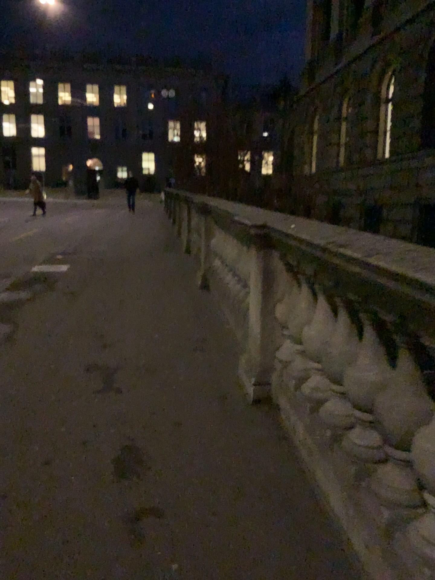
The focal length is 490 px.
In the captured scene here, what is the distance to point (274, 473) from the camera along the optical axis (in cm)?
213

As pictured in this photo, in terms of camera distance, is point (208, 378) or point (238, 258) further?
point (238, 258)

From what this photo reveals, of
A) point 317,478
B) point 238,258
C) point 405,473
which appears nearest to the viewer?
point 405,473

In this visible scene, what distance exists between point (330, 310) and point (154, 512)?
3.69 feet

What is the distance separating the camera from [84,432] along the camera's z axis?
251 cm

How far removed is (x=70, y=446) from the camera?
238 cm

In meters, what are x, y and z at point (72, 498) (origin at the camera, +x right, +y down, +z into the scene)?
(-0.59, 0.88, 1.99)

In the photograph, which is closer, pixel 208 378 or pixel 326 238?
pixel 326 238

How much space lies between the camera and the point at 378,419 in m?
1.53

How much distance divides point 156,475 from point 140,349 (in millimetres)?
1667

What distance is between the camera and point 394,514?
150 centimetres

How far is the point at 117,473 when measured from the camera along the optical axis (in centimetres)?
216

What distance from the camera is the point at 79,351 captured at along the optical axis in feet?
12.1

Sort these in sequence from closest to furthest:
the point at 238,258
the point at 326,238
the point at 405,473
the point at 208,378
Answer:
the point at 405,473 → the point at 326,238 → the point at 208,378 → the point at 238,258

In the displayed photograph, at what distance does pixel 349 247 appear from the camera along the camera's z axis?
1.64 m

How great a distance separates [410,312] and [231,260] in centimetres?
352

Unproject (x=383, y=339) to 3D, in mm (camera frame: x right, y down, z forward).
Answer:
(559, 189, 1632)

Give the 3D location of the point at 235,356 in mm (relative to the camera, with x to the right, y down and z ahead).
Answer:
(142, 536, 3611)

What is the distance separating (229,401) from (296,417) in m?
0.59

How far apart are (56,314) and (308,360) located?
2.94m

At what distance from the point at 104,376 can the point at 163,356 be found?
1.71ft

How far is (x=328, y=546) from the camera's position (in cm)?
171
